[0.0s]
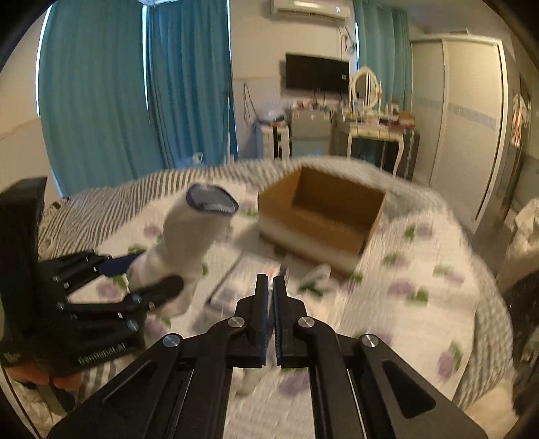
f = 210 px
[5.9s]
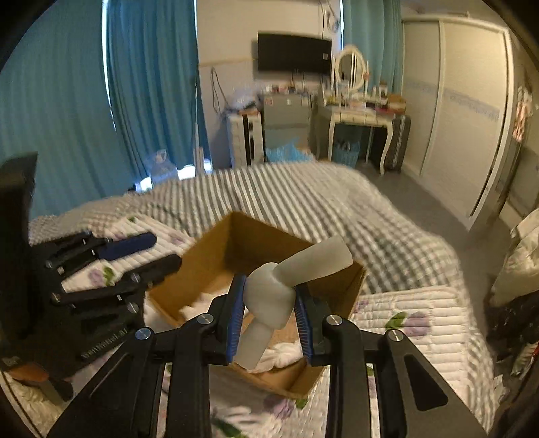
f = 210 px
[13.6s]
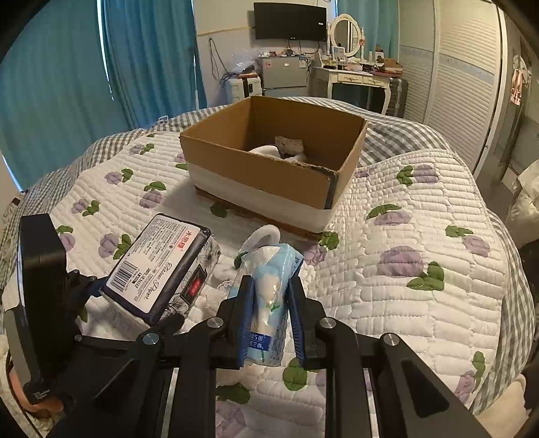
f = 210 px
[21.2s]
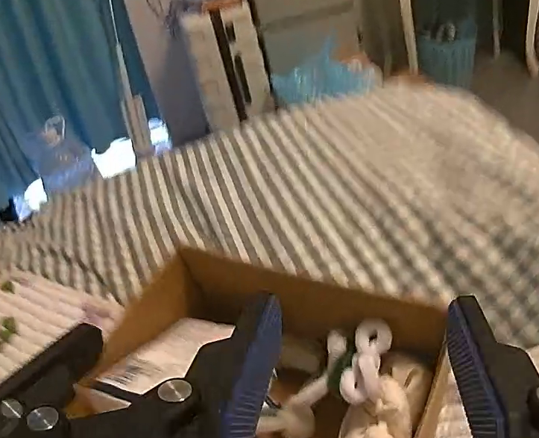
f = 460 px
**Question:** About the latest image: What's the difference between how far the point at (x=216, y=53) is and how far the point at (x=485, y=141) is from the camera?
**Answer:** 115.8 cm

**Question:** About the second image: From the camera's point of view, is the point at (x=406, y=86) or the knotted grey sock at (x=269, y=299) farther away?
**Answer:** the point at (x=406, y=86)

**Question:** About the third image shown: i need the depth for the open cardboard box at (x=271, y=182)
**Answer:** 22.5 cm

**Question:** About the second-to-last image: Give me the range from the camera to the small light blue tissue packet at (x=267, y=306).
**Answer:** 9.7 cm

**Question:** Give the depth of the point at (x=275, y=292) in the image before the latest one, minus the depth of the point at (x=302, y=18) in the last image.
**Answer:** -157.0 cm

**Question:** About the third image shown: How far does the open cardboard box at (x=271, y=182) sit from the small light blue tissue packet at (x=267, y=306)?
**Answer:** 15.1 cm

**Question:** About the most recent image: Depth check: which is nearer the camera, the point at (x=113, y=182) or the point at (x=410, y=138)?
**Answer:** the point at (x=410, y=138)

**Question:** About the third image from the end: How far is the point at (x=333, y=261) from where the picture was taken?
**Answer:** 9.1 cm

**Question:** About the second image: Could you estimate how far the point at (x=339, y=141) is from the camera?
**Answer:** 197.8 cm

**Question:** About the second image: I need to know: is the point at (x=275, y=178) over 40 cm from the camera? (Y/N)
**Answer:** Y

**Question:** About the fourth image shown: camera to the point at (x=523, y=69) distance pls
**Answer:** 195.7 cm

